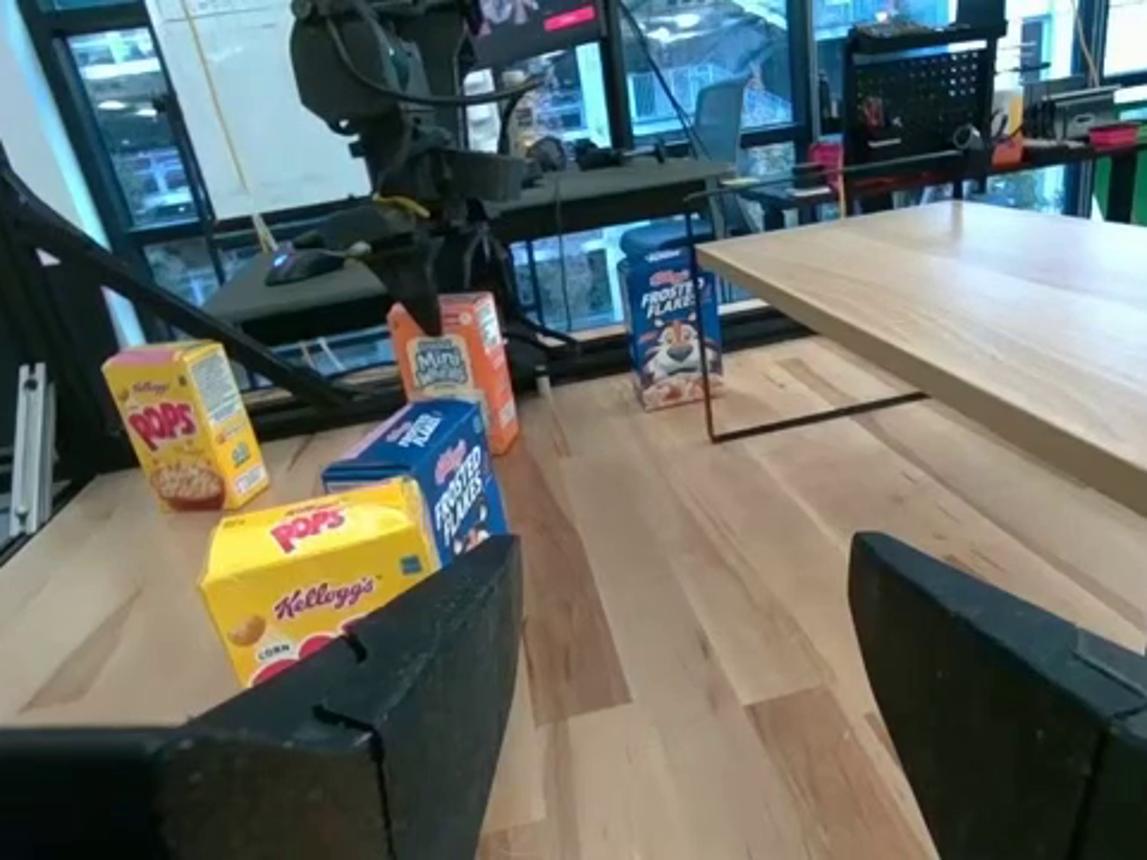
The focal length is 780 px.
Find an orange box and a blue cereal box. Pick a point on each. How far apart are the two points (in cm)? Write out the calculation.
Orange box: pixel (455, 361), depth ≈ 58.6 cm
Blue cereal box: pixel (663, 309), depth ≈ 64.2 cm
Gap across the image ≈ 16.7 cm
Depth gap = 64.2 − 58.6 = 5.6 cm
Total distance = √(gap across the image² + depth gap²) = √(16.7² + 5.6²) = 17.6 cm
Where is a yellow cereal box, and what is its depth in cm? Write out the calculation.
Pixel: (173, 390)
Edges: (158, 345), (217, 507)
Span in pixels = √((217 − 158)² + (507 − 345)²) = 172 px
Actual span ≈ 12.7 cm
Depth = focal length × actual span ÷ span in pixels = 780 × 12.7 ÷ 172 = 57.6 cm
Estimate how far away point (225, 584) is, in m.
0.25
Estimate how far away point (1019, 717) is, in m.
0.07
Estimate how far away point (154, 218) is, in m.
3.39
